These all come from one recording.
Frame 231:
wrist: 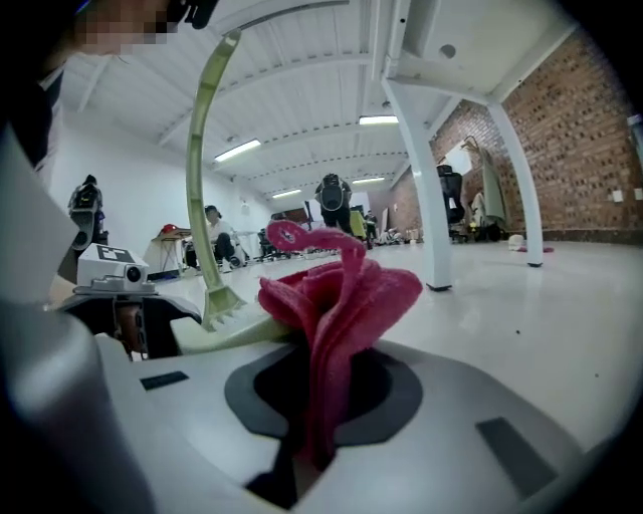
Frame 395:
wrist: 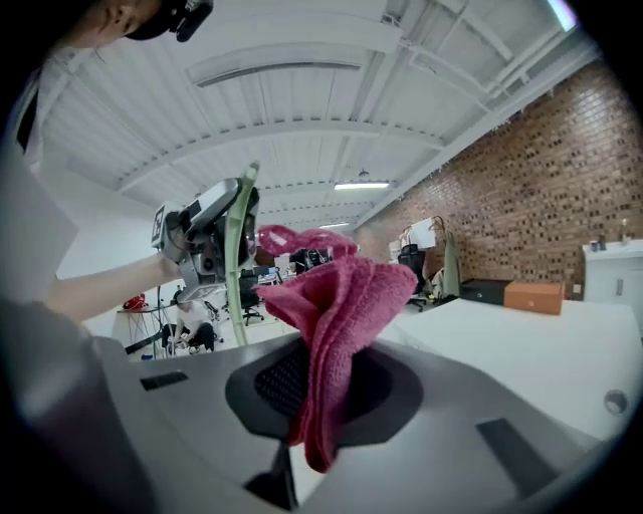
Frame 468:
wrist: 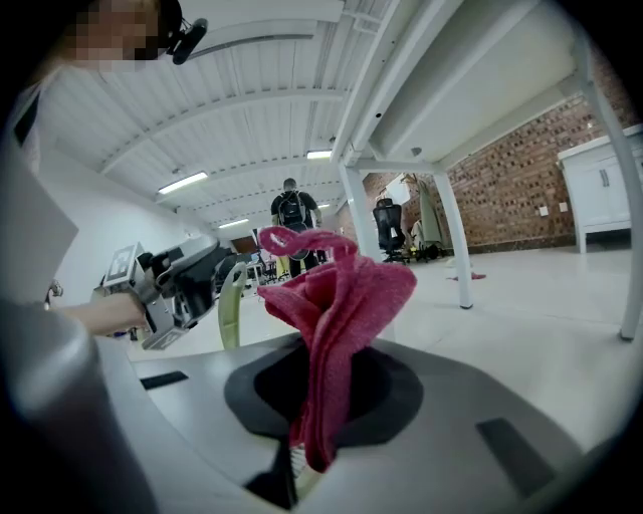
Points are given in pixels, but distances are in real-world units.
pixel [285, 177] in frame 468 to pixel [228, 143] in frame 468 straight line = 193 cm
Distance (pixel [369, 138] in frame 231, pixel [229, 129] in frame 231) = 336 cm
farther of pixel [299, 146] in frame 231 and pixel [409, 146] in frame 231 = pixel [299, 146] in frame 231
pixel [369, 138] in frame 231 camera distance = 330 cm
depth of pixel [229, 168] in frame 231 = 374 cm
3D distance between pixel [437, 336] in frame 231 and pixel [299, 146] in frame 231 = 457 cm
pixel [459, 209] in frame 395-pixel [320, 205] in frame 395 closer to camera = pixel [459, 209] in frame 395
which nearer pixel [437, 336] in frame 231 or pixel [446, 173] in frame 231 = pixel [437, 336] in frame 231
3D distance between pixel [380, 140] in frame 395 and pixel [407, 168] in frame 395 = 132 cm
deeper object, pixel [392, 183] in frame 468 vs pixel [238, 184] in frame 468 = pixel [238, 184] in frame 468
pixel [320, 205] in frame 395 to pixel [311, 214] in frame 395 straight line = 76 cm
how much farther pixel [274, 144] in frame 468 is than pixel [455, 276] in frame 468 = 154 cm
